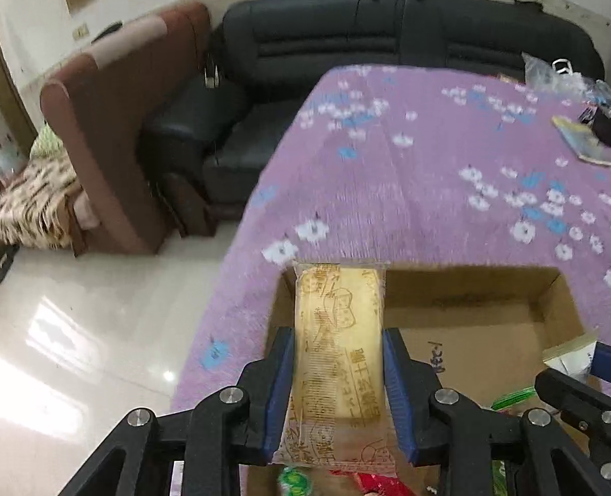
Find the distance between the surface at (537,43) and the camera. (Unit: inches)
33.9 inches.
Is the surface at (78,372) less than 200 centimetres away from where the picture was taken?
Yes.
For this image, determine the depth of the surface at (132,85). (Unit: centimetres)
92.1 centimetres.
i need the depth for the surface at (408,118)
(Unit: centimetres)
37.9 centimetres.
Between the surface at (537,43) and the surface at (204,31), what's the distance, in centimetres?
155.9 centimetres.
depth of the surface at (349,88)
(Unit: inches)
17.4 inches.
